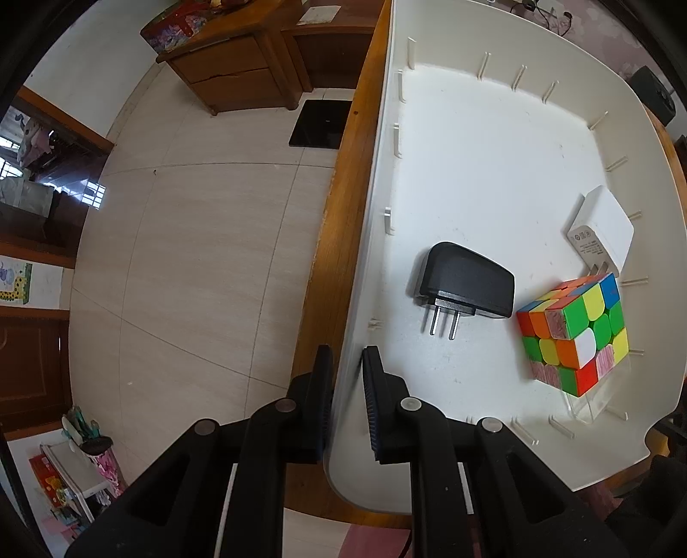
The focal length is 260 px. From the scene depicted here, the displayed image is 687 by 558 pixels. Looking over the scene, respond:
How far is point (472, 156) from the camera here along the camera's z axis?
0.542ft

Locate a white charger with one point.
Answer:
(601, 234)

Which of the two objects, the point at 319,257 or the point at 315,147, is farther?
the point at 315,147

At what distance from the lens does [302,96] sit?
928 mm

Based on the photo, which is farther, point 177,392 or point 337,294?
point 177,392

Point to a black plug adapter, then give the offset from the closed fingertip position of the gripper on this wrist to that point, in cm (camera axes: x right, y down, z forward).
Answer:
(466, 281), offset (6.8, -3.8, 0.5)

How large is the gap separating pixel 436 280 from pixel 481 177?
96mm

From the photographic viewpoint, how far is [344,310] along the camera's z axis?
16.4 cm

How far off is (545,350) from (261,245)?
0.89 metres

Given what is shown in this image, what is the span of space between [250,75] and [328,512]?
1194 millimetres

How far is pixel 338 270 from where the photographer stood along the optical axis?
0.547 feet

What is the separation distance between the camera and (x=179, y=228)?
0.94 meters

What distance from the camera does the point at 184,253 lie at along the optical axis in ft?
3.03

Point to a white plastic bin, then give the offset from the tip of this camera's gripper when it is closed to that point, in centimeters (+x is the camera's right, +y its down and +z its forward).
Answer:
(472, 172), offset (9.5, -11.9, 3.4)

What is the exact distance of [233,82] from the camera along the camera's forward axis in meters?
0.75

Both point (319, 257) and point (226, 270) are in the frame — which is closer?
point (319, 257)

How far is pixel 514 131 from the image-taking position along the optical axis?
0.534ft

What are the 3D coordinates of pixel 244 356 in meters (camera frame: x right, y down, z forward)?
(-0.353, 0.241, 0.856)

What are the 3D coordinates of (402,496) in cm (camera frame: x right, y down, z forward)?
(2.3, 8.3, 7.8)

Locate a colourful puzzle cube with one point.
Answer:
[573,335]

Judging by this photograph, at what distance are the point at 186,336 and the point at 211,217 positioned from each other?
1.567 feet
